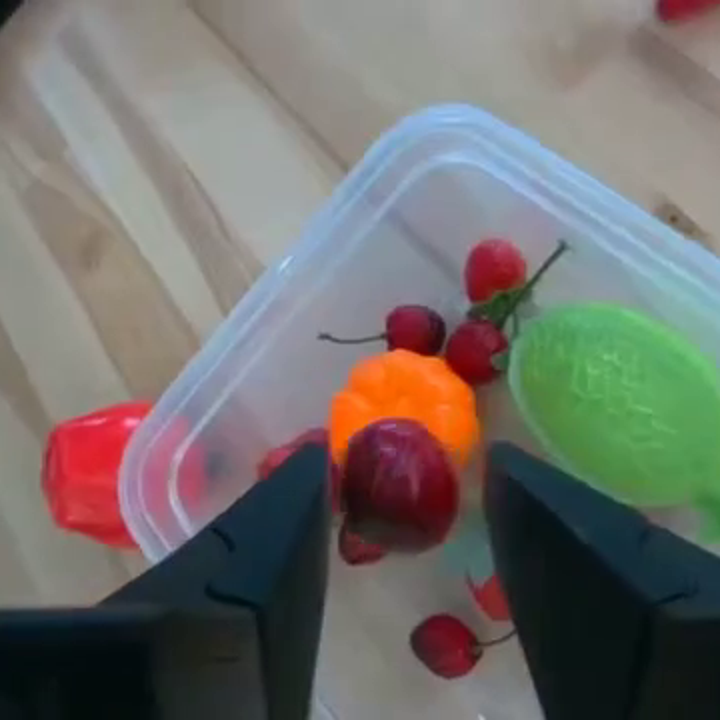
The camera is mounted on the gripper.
The dark-red berry located at (x=399, y=481) appears at a camera distance of 4 inches.
